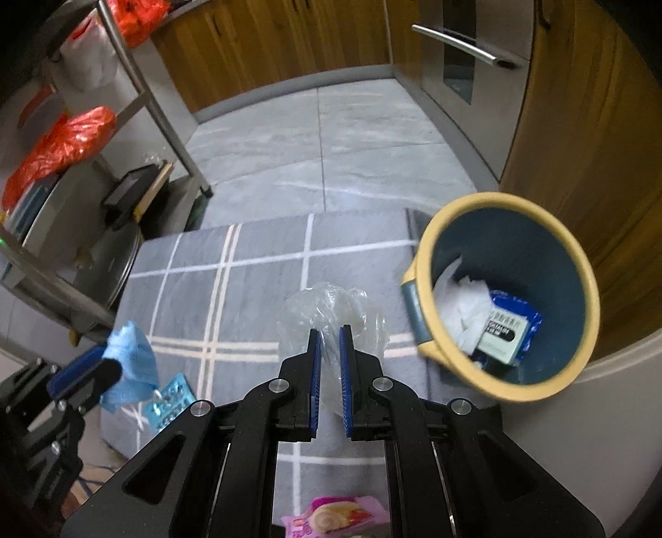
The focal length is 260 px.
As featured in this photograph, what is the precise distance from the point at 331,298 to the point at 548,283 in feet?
1.190

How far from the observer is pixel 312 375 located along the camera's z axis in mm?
84

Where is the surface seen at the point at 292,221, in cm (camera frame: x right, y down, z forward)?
(-5.6, -7.5, 35.9)

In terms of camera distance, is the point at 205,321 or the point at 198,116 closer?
the point at 205,321

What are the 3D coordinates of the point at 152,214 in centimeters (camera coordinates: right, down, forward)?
(-57.9, -19.1, 66.0)

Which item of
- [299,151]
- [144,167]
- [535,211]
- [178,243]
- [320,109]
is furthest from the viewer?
[320,109]

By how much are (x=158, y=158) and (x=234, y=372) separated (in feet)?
2.613

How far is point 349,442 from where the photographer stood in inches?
8.26

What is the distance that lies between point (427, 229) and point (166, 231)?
2.173ft

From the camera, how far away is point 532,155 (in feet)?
1.061

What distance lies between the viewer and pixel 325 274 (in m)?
0.306

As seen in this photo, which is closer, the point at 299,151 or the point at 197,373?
the point at 197,373

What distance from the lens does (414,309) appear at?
24.0cm

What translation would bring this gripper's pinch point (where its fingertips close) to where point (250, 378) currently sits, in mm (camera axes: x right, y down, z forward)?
(-94, 83, 132)

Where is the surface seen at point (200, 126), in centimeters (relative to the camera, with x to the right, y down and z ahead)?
(-82.3, -92.4, 124.6)

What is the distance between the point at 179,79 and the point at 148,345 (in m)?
1.601

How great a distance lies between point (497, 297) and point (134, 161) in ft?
4.279

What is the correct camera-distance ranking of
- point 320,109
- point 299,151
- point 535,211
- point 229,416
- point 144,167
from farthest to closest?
1. point 320,109
2. point 299,151
3. point 144,167
4. point 535,211
5. point 229,416

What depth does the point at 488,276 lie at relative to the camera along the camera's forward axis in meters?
0.391

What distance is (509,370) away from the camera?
0.321 meters

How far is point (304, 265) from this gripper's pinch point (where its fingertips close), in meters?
0.199

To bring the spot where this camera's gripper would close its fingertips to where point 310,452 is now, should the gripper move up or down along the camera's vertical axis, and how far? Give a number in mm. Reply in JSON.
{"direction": "down", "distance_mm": 145}

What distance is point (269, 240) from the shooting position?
1.146 ft

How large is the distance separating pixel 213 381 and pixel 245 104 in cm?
150.4

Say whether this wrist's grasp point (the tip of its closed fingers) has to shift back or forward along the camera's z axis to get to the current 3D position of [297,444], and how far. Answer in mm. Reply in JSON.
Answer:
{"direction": "forward", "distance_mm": 87}

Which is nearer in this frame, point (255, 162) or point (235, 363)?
point (235, 363)

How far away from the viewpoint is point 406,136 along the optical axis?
0.787m
